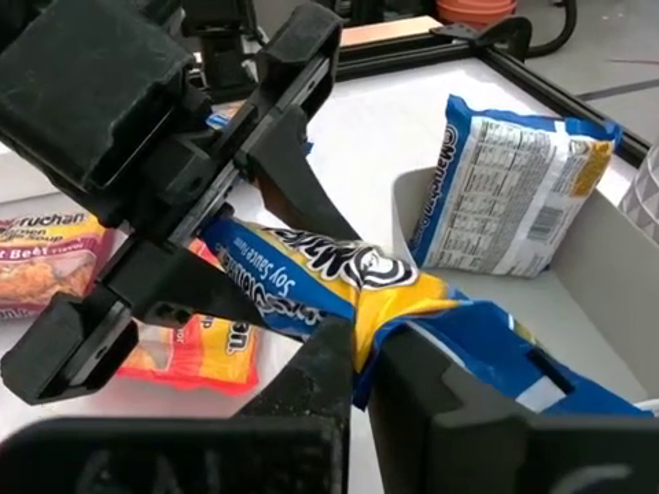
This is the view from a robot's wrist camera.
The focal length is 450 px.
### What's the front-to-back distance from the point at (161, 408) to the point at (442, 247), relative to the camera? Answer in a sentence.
The point at (442, 247) sits 5.4 cm further back.

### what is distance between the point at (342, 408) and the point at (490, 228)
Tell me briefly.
Around 28.6 cm, point to point.

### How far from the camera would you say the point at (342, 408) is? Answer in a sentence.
Its depth is about 6.0 cm.

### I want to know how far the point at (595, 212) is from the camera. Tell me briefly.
Somewhere near 31.6 cm.

